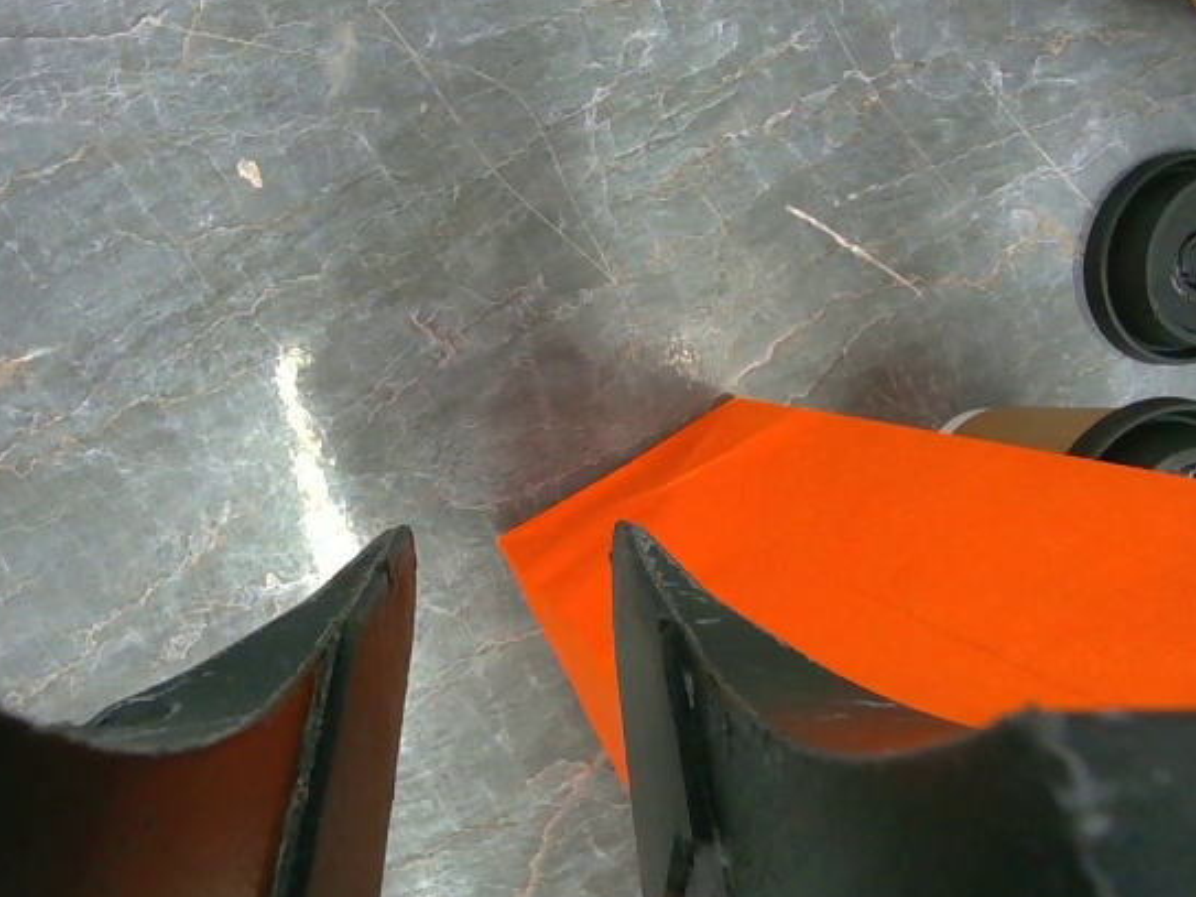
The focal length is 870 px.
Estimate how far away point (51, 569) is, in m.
0.310
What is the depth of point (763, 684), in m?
0.081
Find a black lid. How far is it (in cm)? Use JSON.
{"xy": [1148, 269], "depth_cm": 34.4}
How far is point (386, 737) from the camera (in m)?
0.114
